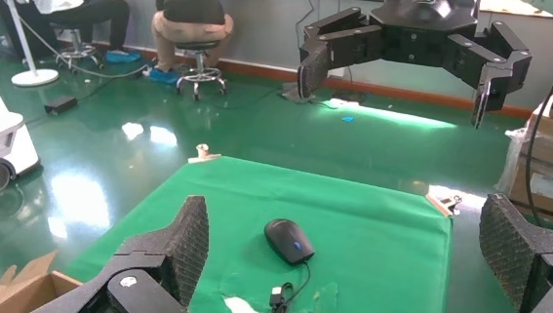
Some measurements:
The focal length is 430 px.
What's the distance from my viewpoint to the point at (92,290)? About 4.3 inches from the camera.
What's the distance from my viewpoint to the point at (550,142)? About 40.4 inches from the camera.
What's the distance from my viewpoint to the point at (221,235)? About 30.8 inches from the camera.
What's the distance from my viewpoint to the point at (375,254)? About 28.6 inches from the camera.
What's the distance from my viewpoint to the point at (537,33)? About 65.1 inches from the camera.
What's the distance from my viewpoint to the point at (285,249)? About 28.5 inches from the camera.
